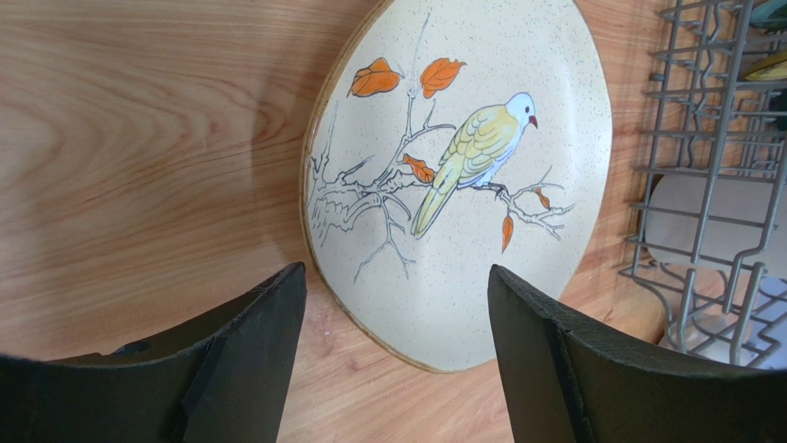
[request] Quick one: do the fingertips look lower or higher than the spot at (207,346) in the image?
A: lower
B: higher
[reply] B: higher
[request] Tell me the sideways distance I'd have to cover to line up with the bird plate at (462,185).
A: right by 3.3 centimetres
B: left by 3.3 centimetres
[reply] A: right by 3.3 centimetres
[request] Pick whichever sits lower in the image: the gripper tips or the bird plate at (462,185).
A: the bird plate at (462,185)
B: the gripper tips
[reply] B: the gripper tips
